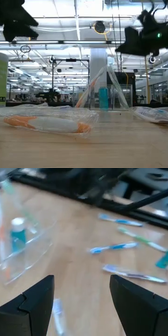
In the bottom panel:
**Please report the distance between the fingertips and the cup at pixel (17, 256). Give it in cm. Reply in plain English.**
29.3 centimeters away.

